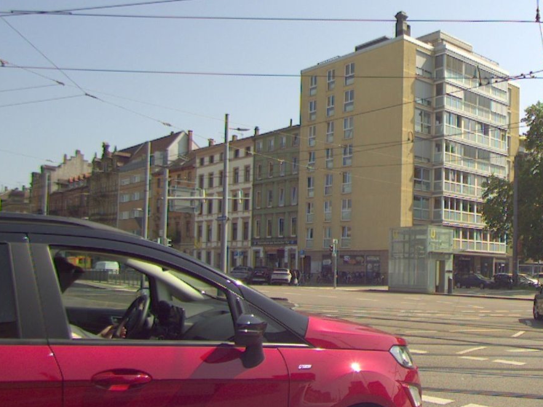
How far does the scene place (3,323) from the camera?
158 inches

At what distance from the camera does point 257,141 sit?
76.3 metres

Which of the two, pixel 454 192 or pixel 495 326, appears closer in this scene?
pixel 495 326

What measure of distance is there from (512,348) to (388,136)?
48.2 meters

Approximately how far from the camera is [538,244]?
45009 mm

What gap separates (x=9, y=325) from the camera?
4006 mm

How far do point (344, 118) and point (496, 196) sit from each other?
1824 cm

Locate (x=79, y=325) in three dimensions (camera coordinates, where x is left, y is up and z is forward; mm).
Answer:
(1017, -644, 3486)

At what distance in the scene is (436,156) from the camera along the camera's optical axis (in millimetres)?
57968

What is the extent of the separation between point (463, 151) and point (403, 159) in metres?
8.07

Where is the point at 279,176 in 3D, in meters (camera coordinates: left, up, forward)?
(-1.19, 3.02, 70.88)

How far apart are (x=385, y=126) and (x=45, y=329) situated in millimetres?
55862

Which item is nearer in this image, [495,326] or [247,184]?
[495,326]

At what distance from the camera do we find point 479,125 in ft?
203

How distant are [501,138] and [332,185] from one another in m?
19.6

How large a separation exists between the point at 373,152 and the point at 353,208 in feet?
18.9

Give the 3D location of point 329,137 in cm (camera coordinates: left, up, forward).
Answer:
(-630, 667, 6424)

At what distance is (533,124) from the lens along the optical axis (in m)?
55.1

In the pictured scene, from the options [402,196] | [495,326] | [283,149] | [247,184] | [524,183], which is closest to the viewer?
[495,326]

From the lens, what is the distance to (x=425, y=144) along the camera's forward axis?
192ft

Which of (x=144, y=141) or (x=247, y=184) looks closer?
(x=144, y=141)

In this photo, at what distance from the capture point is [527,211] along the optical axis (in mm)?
49252

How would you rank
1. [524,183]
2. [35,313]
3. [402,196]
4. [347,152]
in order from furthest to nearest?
[347,152] > [402,196] > [524,183] > [35,313]
